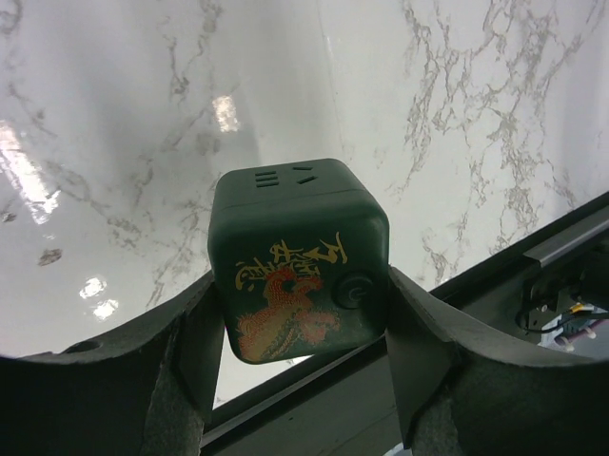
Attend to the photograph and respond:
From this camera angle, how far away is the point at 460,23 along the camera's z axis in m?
0.243

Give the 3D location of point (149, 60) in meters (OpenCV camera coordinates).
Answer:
(-0.074, -0.078, 0.170)

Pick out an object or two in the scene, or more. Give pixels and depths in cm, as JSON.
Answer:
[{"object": "dark green cube plug", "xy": [300, 261], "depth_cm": 10.6}]

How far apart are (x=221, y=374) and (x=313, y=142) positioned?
16.1 cm

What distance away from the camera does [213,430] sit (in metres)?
0.258

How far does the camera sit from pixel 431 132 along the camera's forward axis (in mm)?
261

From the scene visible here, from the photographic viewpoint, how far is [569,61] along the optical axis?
0.304 metres

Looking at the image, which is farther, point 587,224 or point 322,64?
point 587,224

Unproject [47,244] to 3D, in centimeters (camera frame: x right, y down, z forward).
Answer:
(-12.5, 0.7, 17.5)

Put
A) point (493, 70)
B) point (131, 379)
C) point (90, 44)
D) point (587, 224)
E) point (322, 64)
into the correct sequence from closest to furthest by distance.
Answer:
point (131, 379)
point (90, 44)
point (322, 64)
point (493, 70)
point (587, 224)

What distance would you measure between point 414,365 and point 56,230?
16.9 cm

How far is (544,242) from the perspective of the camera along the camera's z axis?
388 mm

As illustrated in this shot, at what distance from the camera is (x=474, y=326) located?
0.088 m

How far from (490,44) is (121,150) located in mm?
251

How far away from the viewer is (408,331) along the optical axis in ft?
0.358

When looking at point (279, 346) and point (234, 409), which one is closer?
point (279, 346)

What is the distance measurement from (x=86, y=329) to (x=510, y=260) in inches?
14.37

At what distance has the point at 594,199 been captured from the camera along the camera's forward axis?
15.55 inches
